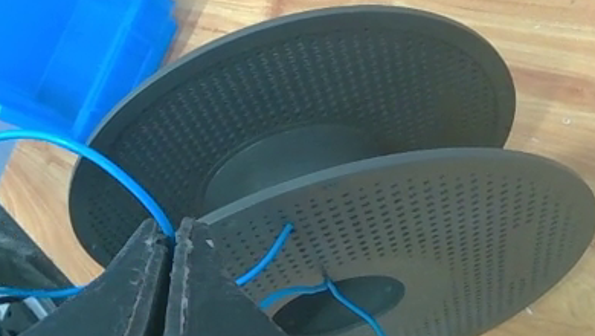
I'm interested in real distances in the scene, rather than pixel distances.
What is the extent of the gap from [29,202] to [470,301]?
1.670 ft

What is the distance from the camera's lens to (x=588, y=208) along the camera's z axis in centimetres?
24.4

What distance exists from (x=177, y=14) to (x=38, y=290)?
43.9cm

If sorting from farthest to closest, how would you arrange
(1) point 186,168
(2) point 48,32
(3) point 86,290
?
(2) point 48,32, (1) point 186,168, (3) point 86,290

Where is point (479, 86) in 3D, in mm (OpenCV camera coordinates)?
(71, -33, 276)

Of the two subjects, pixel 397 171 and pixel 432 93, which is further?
pixel 432 93

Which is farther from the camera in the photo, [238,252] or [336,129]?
[336,129]

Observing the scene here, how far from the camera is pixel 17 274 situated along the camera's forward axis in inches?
6.95

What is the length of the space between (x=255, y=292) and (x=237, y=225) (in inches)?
1.67

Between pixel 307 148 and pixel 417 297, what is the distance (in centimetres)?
7.0

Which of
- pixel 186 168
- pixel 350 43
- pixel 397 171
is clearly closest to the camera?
pixel 397 171

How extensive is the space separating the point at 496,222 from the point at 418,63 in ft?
0.211

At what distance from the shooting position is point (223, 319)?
3.42 inches

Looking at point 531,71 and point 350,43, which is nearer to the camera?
point 350,43

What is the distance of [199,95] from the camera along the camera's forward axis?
0.756ft

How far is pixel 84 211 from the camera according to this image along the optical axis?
0.245 m

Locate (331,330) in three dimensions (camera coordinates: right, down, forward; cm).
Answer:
(1.3, 6.6, 27.2)

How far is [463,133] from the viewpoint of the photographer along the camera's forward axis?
0.971ft

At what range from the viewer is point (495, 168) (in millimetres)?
205

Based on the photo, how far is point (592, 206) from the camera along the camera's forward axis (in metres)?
0.244

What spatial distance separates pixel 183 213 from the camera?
26.2cm

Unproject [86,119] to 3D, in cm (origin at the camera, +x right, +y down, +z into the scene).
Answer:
(-17.4, -4.0, 52.1)

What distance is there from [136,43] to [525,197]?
1.269 feet
